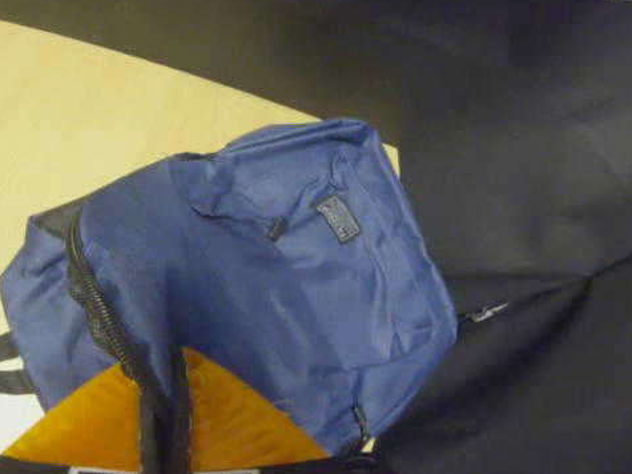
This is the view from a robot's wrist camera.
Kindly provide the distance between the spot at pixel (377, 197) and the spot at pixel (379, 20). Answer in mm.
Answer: 189 millimetres
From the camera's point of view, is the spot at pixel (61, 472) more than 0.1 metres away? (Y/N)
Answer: N
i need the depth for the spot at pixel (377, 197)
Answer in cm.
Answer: 39.5 centimetres
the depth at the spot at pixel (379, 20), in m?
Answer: 0.359 metres
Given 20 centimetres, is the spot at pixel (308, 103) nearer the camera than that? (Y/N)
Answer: N
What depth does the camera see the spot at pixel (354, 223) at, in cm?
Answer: 38.2 centimetres
